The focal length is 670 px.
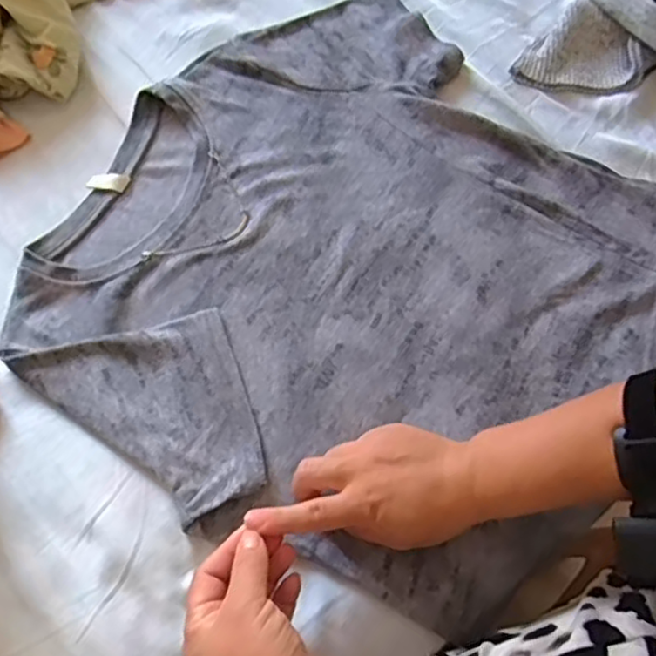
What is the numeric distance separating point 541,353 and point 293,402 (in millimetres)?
202

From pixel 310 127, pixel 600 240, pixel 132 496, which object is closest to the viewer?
pixel 132 496

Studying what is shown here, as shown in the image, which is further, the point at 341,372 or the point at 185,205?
the point at 185,205

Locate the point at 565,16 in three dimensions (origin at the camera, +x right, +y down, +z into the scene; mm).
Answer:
(233, -304, 651)

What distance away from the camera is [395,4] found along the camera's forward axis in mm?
689

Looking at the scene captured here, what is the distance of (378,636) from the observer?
0.451m

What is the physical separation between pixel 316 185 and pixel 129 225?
0.166 m

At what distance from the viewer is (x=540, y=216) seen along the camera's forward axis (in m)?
0.575

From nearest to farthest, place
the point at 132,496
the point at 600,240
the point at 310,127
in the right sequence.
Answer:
the point at 132,496
the point at 600,240
the point at 310,127

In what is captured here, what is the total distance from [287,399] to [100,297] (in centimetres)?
17.7

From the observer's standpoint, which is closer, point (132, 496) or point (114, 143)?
point (132, 496)

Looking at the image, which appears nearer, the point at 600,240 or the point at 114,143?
the point at 600,240

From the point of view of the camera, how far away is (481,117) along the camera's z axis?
0.613m

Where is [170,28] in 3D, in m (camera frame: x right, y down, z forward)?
(-0.156, -0.298, 0.676)

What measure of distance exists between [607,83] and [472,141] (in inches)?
6.11

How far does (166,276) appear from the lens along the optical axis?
1.828 feet

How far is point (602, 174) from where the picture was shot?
1.941 ft

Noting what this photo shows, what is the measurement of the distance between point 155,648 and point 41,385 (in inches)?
8.31

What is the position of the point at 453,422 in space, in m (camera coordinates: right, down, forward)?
(0.096, 0.072, 0.500)

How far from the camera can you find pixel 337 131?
0.619m

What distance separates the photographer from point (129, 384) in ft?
1.685

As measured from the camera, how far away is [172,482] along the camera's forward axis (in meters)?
0.477

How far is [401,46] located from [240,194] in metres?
0.227
